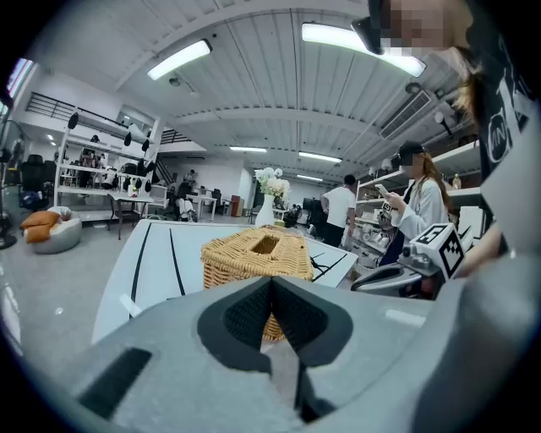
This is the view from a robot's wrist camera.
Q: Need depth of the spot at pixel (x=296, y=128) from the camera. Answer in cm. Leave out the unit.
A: 286.6
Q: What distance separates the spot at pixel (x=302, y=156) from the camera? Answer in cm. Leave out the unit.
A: 429.4
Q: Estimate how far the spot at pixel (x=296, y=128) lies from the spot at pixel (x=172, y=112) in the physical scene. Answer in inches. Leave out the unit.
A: 135.8
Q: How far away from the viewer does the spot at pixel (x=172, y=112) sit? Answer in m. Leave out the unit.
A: 2.411
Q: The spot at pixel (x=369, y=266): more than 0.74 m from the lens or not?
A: yes
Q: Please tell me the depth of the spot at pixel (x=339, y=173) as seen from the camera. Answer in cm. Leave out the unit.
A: 477.6
